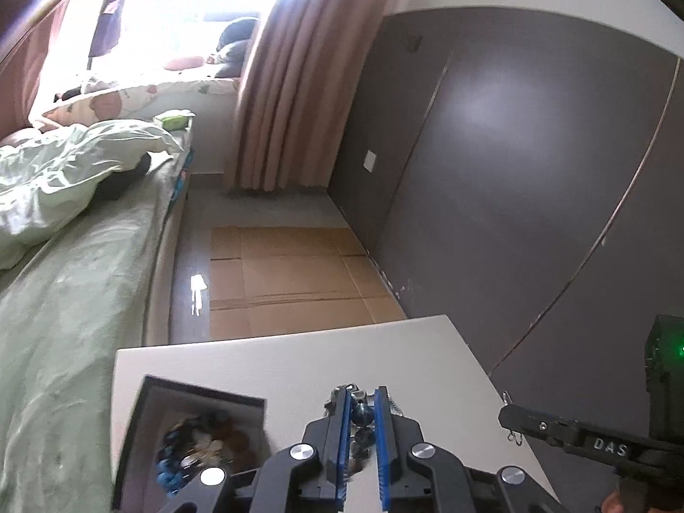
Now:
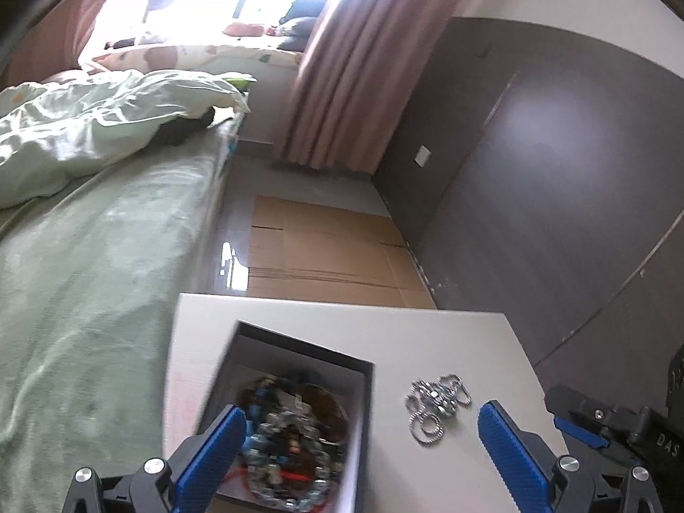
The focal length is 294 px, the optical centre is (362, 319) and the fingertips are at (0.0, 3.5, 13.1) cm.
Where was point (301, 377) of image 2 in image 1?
[211, 417]
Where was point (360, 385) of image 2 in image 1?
[261, 421]
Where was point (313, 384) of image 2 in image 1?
[224, 421]
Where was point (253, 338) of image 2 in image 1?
[166, 388]
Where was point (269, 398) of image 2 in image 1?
[185, 439]
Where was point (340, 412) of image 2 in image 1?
[252, 445]
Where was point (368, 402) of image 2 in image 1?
[263, 435]
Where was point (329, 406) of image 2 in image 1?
[242, 440]
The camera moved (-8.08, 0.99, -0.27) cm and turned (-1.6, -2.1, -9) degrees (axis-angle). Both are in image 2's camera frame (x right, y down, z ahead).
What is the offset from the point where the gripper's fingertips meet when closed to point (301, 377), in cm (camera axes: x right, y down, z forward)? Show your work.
In image 1: (211, 417)
Lens distortion: too large to triangulate
Estimated depth ≈ 21.6 cm
Right of the camera ≈ -4.6 cm
Down from the camera ≈ 4.4 cm
From the fingertips = (right, down, depth) − fingertips = (-4.6, 4.4, 21.6) − (0.0, 3.5, 13.1) = (-4.6, 0.9, 8.5) cm
Is that point where the fingertips would close? no
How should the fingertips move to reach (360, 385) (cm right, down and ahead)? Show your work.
In image 1: (261, 421)
Lens distortion: too large to triangulate
Estimated depth ≈ 21.8 cm
Right of the camera = (x − centre x) × depth / focal length = (360 − 362) × 21.8 / 294 = -0.1 cm
Down from the camera = (y − centre y) × depth / focal length = (385 − 319) × 21.8 / 294 = 4.9 cm
From the fingertips = (right, down, depth) − fingertips = (-0.1, 4.9, 21.8) − (0.0, 3.5, 13.1) = (-0.1, 1.4, 8.7) cm
Is that point where the fingertips would close? no
